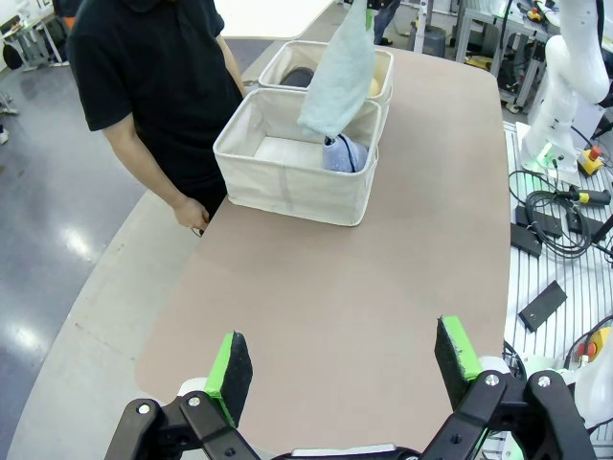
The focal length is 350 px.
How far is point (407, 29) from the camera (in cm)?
288.0
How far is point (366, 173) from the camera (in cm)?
56.3
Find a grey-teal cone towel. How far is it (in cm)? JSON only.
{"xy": [340, 71], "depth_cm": 47.1}
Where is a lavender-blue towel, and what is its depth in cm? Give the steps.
Pixel: (342, 154)
Edge pixels: (341, 172), (347, 137)
Apparent span = sqrt((347 - 341)^2 + (172 - 137)^2) = 36 px
True span: about 5.9 cm
Depth = focal length * true span / apparent span = 350 * 5.9 / 36 = 57.4 cm
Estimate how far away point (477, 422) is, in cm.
7.1
